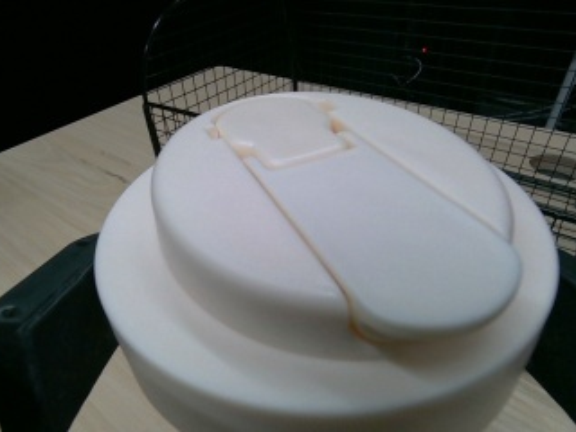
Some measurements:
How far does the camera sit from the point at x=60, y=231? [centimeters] Roughly 34.0 centimeters from the viewpoint.
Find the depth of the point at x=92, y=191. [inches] Close to 15.3 inches.
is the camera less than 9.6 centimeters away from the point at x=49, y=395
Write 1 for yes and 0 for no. 1
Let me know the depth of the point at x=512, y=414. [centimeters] It's 20.8 centimeters away.
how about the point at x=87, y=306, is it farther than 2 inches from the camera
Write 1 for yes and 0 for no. 1
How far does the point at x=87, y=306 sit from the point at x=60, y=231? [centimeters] It's about 31.7 centimeters.
